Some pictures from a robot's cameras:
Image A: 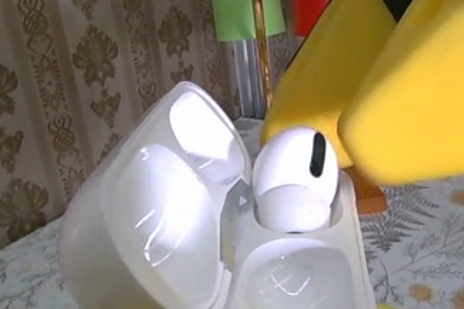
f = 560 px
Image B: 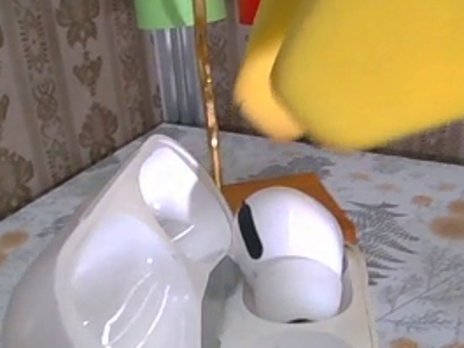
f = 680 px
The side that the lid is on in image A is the left.
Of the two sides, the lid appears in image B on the left.
